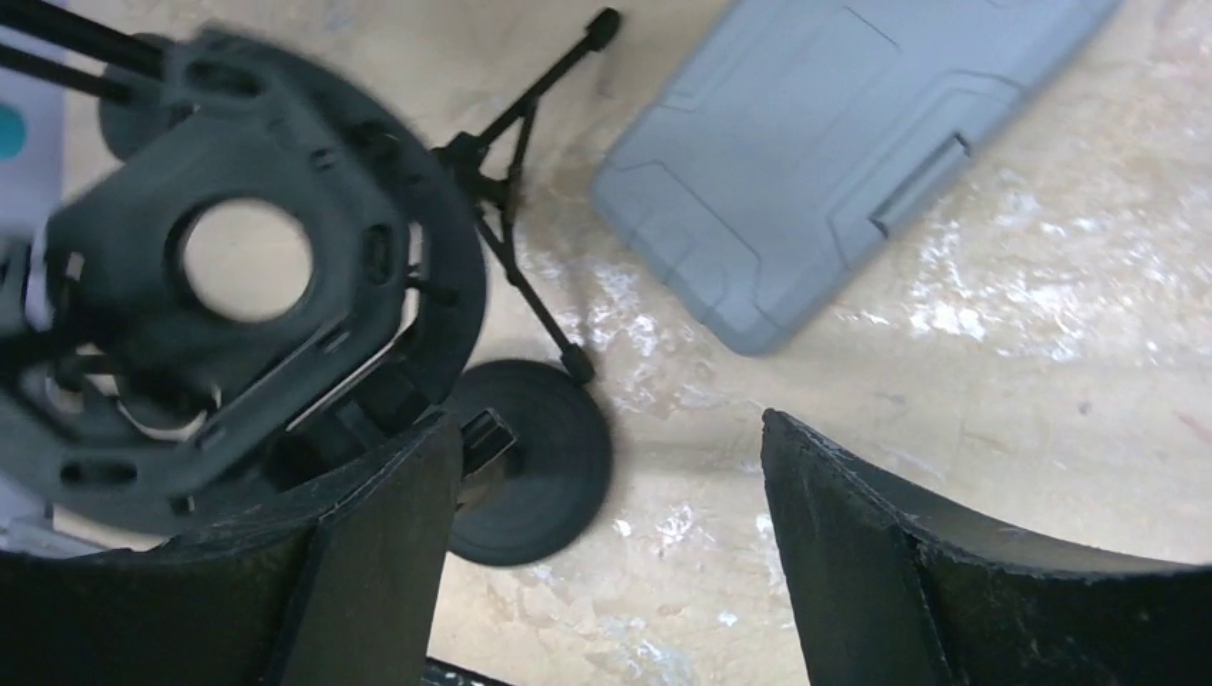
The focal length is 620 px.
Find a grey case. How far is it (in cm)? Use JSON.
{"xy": [835, 100], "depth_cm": 24.6}
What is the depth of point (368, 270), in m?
0.153
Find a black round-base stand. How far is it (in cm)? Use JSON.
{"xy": [536, 513], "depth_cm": 34.5}
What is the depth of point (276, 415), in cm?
15.0
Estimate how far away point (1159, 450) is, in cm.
24.2
